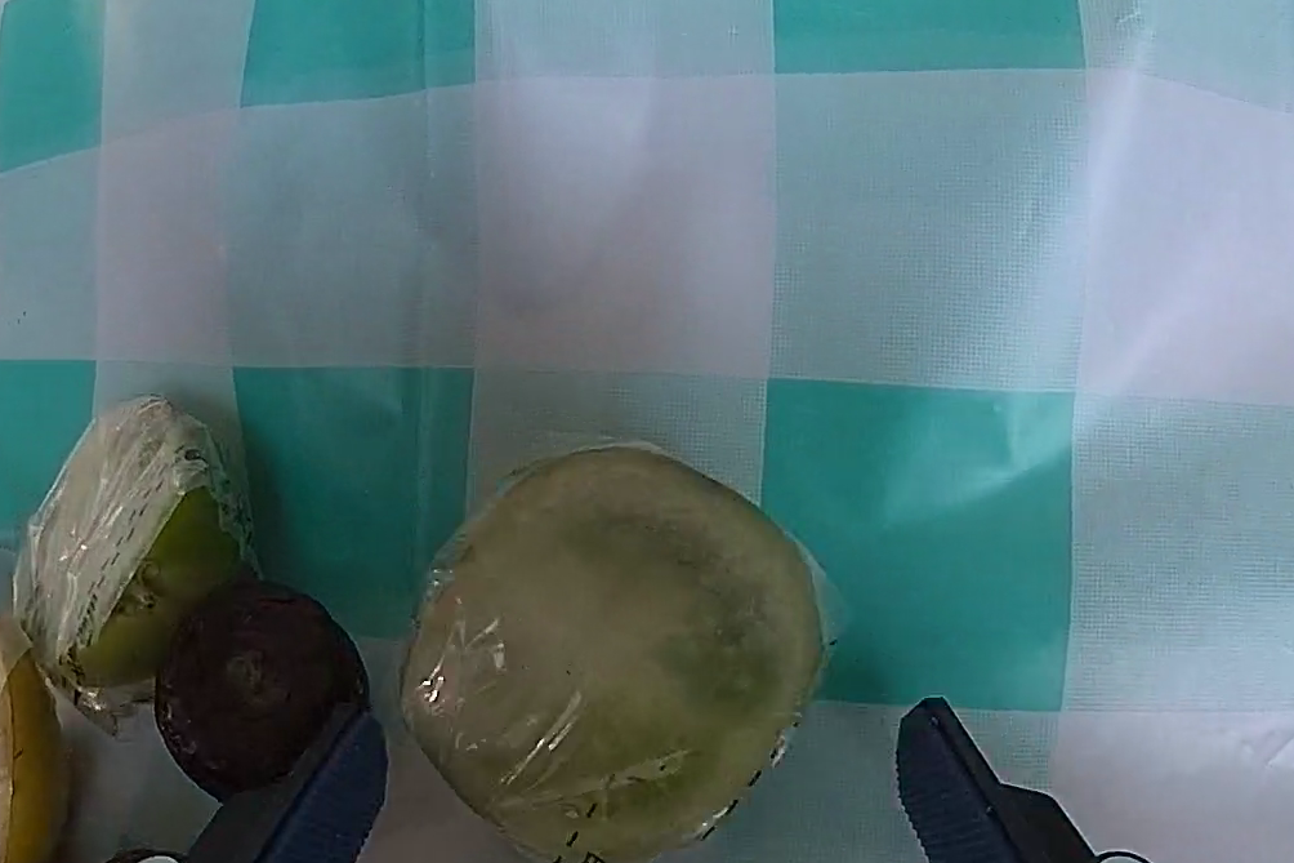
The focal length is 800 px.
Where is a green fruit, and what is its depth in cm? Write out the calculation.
Pixel: (615, 658)
Endpoints: (482, 814), (737, 494)
Size in the image = √((737 - 482)² + (814 - 494)²) = 409 px
Real size ≈ 5.6 cm
Depth = focal length · real size / size in the image = 800 · 5.6 / 409 = 11.0 cm
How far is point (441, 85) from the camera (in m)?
0.135
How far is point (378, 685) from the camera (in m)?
0.145
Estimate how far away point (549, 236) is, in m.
0.143
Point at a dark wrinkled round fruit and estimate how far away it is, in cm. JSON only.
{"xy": [257, 670], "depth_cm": 12.1}
